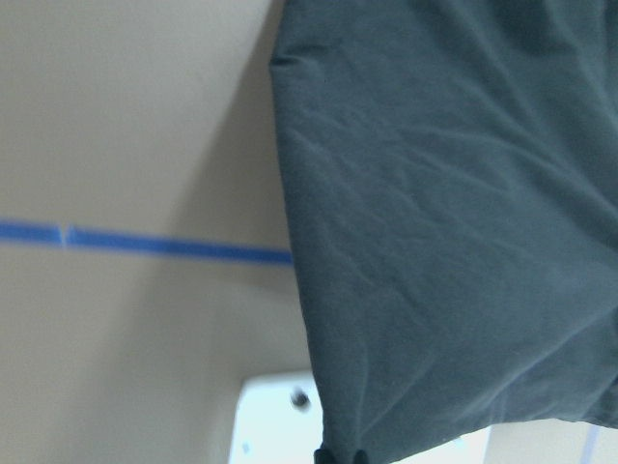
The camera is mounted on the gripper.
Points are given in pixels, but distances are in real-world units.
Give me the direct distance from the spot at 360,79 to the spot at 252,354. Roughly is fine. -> Approximately 180 millimeters
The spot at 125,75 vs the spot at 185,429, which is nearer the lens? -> The spot at 125,75
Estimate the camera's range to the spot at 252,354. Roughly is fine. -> Approximately 282 millimeters
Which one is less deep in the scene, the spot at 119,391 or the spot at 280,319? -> The spot at 119,391
